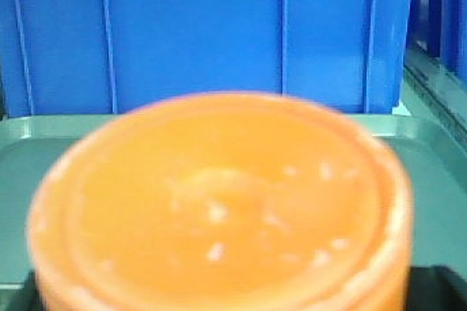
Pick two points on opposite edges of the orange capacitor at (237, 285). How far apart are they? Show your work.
Physical size ≈ 4.4 cm
Edges: (37, 285), (407, 285)
Apparent size = 407 − 37 = 370 px
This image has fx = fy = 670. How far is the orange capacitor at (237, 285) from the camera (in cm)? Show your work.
Depth = focal length × physical size / apparent size = 670 × 4.4 / 370 = 8.0 cm
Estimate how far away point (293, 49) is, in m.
0.522
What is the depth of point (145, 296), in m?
0.073
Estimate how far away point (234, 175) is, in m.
0.087
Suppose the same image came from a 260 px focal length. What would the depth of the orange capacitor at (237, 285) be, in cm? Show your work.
Depth = focal length × physical size / apparent size = 260 × 4.4 / 370 = 3.1 cm
